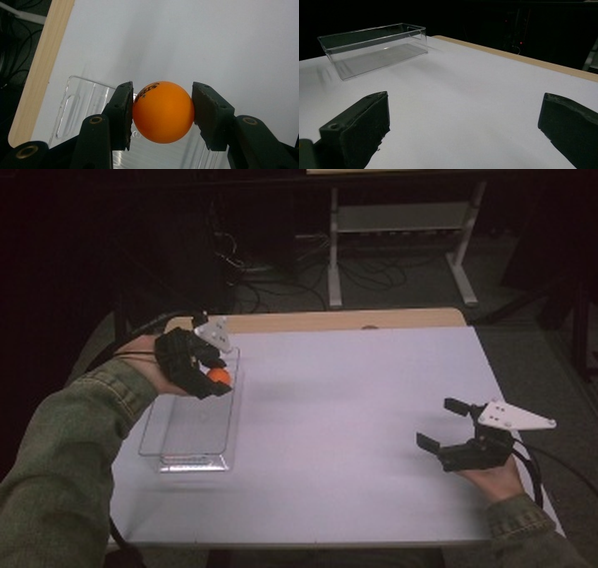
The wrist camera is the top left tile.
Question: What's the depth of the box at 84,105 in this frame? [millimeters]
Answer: 343

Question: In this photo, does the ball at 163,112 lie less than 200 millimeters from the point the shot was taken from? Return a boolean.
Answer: true

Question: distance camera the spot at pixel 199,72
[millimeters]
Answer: 289

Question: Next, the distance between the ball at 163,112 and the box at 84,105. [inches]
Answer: 12.2

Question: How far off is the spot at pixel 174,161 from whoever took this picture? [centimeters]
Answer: 28.6

